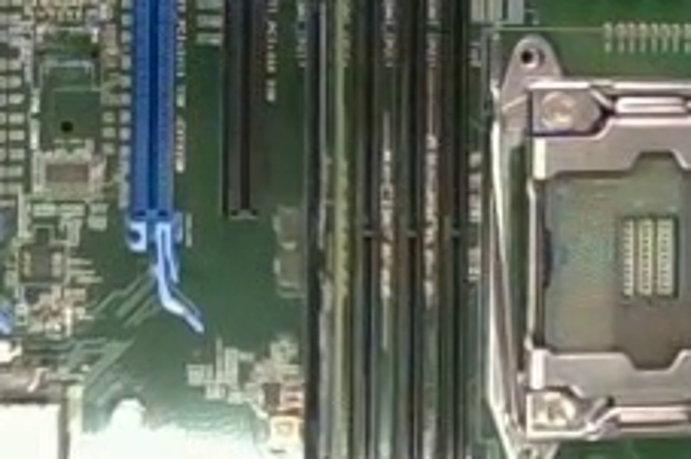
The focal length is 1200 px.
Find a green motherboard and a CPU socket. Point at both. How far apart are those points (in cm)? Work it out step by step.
Green motherboard: at (59, 104), depth ≈ 27.3 cm
CPU socket: at (640, 229), depth ≈ 28.3 cm
Gap across the image ≈ 13.8 cm
Depth gap = 28.3 - 27.3 = 1.0 cm
Straight-line distance = √(gap across the image² + depth gap²) = √(13.8² + 1.0²) = 13.8 cm
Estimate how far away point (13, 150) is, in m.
0.272
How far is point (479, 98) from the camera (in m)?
0.281
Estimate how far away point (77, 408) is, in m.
0.272
